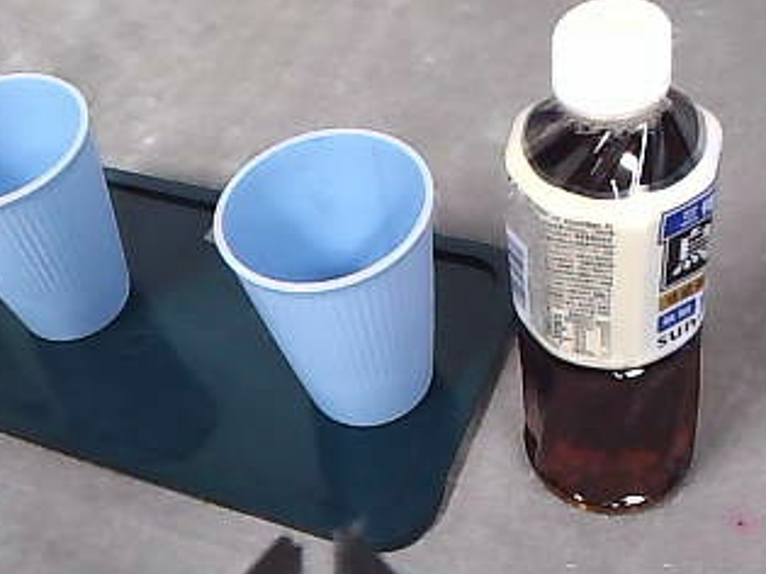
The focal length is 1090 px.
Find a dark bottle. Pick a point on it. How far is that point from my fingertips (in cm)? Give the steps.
Where the fingertips would meet: at (322, 571), depth ≈ 12.3 cm
Dark bottle: at (611, 266), depth ≈ 31.5 cm
Ahead = object depth - fingertip depth = 31.5 - 12.3 = 19.2 cm
Right of the fingertips ≈ 8.5 cm
Down from the fingertips ≈ -4.2 cm
Total distance = sqrt(ahead^2 + right^2 + down^2) = sqrt(19.2^2 + 8.5^2 + (-4.2)^2) = 21.4 cm
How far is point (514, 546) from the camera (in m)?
0.424
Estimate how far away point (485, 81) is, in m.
0.589
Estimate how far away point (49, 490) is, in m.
0.478
